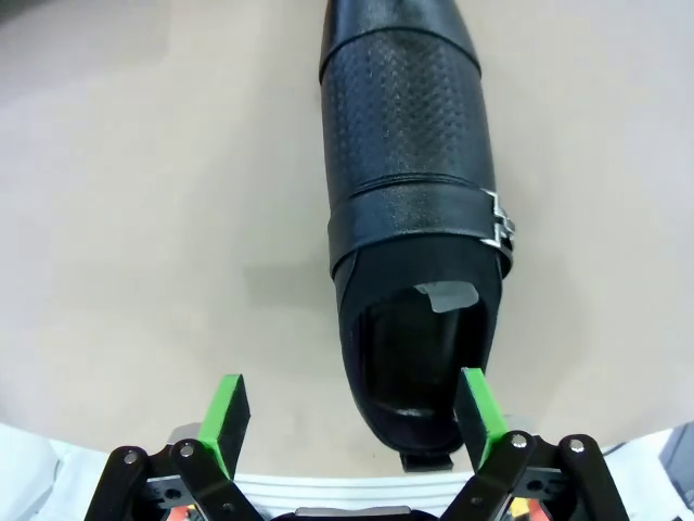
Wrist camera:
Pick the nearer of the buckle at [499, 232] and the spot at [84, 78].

The buckle at [499, 232].

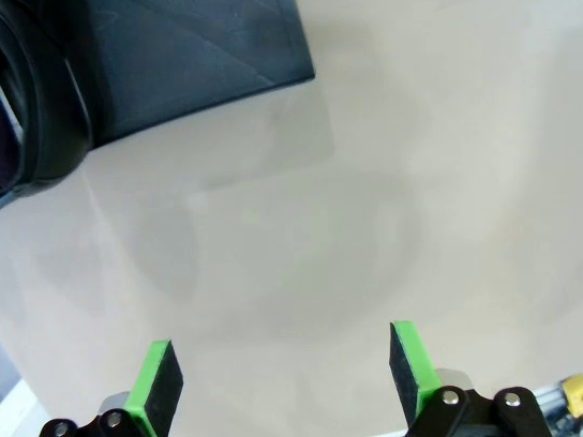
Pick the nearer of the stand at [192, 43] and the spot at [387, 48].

The stand at [192, 43].

